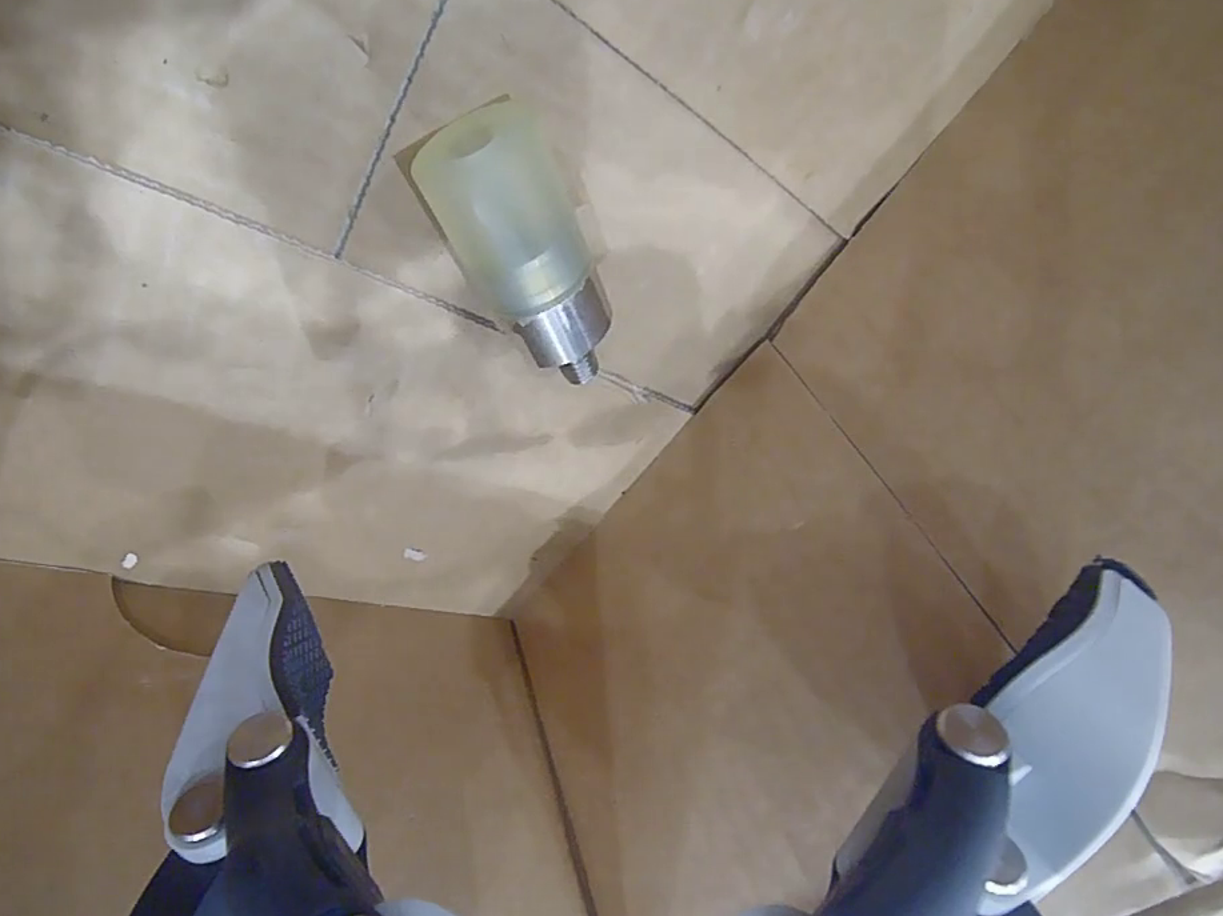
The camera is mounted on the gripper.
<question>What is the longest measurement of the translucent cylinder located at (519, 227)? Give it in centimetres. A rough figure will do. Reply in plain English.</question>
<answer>Judging from the image, the translucent cylinder located at (519, 227) is about 6 cm long.</answer>
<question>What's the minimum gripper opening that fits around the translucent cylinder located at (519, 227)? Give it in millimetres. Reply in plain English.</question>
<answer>The translucent cylinder located at (519, 227) is approximately 26 mm in width.</answer>
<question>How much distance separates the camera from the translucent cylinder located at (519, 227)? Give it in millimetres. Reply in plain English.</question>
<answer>The translucent cylinder located at (519, 227) has a depth from the camera of 117 mm.</answer>
